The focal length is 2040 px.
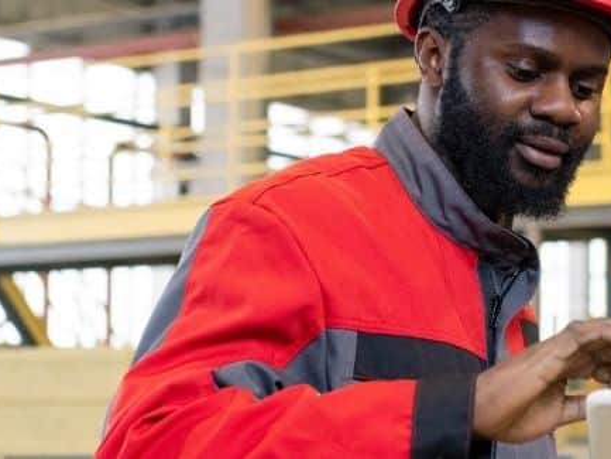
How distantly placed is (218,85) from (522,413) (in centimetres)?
1252

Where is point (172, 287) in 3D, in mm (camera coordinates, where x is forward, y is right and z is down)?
(2267, -146, 64)

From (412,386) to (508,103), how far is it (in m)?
0.50

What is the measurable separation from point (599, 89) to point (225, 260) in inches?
22.6

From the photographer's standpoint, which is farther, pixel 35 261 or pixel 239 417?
pixel 35 261

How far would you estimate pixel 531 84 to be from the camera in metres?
2.42

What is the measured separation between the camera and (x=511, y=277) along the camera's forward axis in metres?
2.52

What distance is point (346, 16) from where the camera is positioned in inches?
904

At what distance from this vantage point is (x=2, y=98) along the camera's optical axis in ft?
89.0

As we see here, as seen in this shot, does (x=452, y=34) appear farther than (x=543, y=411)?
Yes

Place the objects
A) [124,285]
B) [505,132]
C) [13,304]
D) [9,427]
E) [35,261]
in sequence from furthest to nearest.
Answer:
1. [124,285]
2. [13,304]
3. [35,261]
4. [9,427]
5. [505,132]

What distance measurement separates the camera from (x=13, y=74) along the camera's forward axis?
95.5 feet

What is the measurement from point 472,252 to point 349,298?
268 millimetres

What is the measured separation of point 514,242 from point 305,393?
1.64 feet

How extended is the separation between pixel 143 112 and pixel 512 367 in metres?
28.6

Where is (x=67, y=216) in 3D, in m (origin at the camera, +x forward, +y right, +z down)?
(14.38, -1.66, -0.09)

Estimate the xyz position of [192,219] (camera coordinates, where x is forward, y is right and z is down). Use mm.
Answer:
(13423, -736, -65)

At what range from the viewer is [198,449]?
2.04m

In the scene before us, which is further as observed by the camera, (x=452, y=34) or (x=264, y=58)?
(x=264, y=58)

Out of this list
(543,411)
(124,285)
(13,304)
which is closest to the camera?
(543,411)

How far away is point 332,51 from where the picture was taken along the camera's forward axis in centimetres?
2938

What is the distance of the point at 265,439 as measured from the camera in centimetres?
203

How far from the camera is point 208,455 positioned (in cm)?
204
